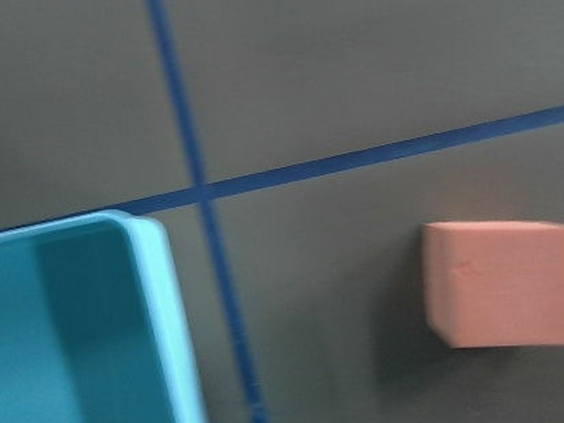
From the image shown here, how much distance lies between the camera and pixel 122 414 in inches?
15.41

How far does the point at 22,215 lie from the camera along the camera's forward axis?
385mm

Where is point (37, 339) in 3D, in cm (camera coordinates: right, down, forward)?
(-15.1, 7.9, 38.9)

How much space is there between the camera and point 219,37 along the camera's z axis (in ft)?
1.25

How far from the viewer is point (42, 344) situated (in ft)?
1.27

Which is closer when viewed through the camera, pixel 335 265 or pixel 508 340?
pixel 508 340

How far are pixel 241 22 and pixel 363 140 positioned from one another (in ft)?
0.34

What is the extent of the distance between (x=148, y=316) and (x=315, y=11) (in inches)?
8.33

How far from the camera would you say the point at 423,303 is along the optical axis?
0.39 meters

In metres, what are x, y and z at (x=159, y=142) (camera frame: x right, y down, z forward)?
(-0.075, -0.042, 0.383)

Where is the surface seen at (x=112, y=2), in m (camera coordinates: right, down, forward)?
(-0.104, -0.128, 0.378)

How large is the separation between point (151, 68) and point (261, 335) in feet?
0.58

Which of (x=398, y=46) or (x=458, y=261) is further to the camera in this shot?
(x=398, y=46)

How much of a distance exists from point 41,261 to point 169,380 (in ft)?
0.47

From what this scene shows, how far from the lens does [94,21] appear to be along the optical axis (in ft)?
1.24

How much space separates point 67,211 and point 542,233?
0.890ft

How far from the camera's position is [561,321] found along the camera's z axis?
12.94 inches

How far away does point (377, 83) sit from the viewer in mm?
382

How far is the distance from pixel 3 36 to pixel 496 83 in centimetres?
30.2

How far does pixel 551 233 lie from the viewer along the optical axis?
32.8cm
